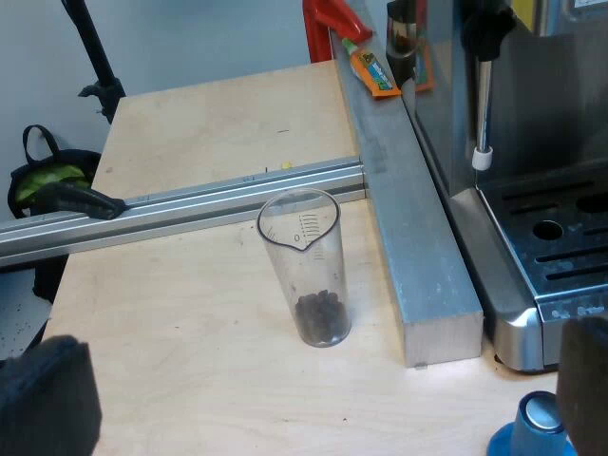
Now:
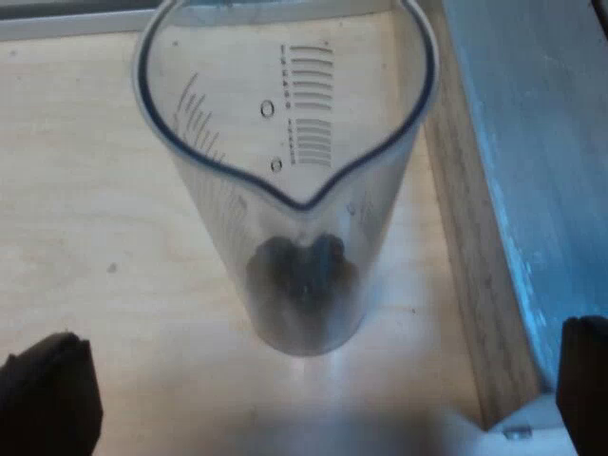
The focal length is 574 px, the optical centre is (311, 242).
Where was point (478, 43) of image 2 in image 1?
[384, 207]
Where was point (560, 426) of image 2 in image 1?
[439, 361]
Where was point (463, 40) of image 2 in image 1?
[378, 206]
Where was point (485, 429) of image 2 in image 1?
[407, 367]
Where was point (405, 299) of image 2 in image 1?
[370, 321]
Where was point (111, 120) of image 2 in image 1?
[229, 262]
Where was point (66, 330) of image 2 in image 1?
[218, 349]
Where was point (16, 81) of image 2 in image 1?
[183, 250]
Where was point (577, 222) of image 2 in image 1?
[421, 267]
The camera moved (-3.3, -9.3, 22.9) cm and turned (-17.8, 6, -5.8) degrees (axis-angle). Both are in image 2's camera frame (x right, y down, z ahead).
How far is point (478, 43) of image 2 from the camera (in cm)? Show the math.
Same point in image 1: (384, 207)
Lens distortion: small
Corrected for the turn = (384, 207) rotated by (17.8, -6, 5.8) degrees = (339, 25)
Parallax in x = 339 - 478 = -139 px
Pixels from centre = 339 - 311 = 28 px
Depth = (focal length * move right - pixels from centre * move ahead) / parallax = (574 * (-3.3) - 28 * 22.9) / (-139) = (-1894.2 - 641.2) / (-139) = -2535.4 / (-139) = 18.2 cm
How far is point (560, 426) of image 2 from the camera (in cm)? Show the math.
Same point in image 1: (439, 361)
Lens distortion: small
Corrected for the turn = (439, 361) rotated by (17.8, -6, 5.8) degrees = (372, 189)
Parallax in y = 189 - 426 = -237 px
Pixels from centre = 189 - 242 = -53 px
Depth = (focal length * move down - pixels from centre * move ahead) / parallax = (574 * (-9.3) - (-53) * 22.9) / (-237) = (-5338.2 - (-1213.7)) / (-237) = -4124.5 / (-237) = 17.4 cm
